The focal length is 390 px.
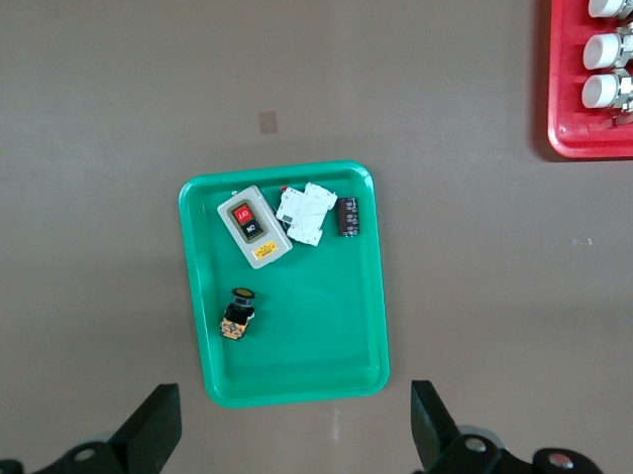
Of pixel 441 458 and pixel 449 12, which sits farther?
pixel 449 12

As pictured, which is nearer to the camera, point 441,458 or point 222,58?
point 441,458

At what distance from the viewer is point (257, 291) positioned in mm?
563

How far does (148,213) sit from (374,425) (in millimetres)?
455

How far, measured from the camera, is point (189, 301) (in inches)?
22.38

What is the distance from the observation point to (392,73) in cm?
52.6

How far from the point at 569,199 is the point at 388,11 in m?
0.360

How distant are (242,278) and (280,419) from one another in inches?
8.76

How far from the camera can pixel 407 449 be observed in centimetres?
58.9

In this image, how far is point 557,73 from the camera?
50.6 centimetres

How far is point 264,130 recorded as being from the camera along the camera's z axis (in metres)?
0.539

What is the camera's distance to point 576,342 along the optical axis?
0.565 metres

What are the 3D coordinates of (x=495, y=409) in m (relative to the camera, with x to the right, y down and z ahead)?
(0.269, 0.261, 0.579)

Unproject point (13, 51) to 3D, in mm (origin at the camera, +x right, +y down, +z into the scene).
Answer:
(-408, -250, 534)

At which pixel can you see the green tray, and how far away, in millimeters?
(299, 383), 569 millimeters

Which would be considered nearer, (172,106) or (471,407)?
(172,106)

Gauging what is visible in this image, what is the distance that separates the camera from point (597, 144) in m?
0.524

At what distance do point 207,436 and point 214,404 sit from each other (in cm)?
5.3
